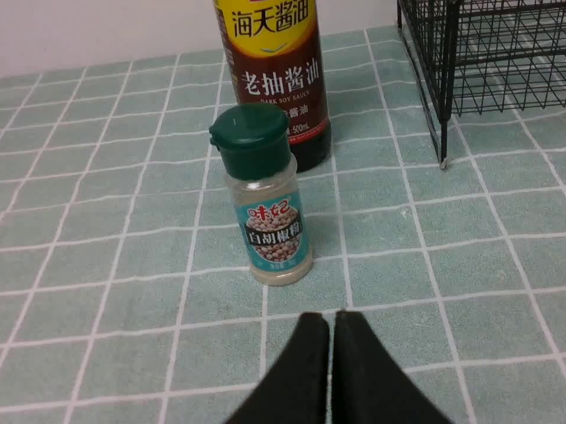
closer one (the spot at (262, 405), the spot at (103, 323)): the spot at (262, 405)
estimated depth of the spot at (304, 169): 38.3 centimetres
spatial distance the spot at (553, 19) to the spot at (262, 405): 51.8 centimetres
the spot at (323, 282) z-depth: 30.3 centimetres
depth at the spot at (237, 47): 32.8 centimetres
the spot at (553, 19) or the spot at (329, 292) farther away: the spot at (553, 19)
